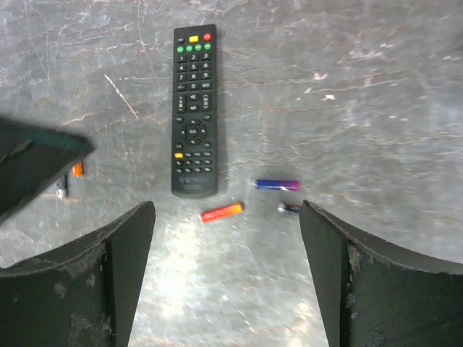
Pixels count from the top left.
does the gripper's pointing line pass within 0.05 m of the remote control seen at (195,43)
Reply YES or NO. YES
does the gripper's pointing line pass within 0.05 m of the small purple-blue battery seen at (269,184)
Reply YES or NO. NO
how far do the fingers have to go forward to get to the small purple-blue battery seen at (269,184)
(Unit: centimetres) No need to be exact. 9 cm
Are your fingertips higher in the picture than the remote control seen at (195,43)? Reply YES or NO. NO
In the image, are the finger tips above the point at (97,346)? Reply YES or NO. YES
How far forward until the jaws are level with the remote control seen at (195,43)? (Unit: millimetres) 213 mm
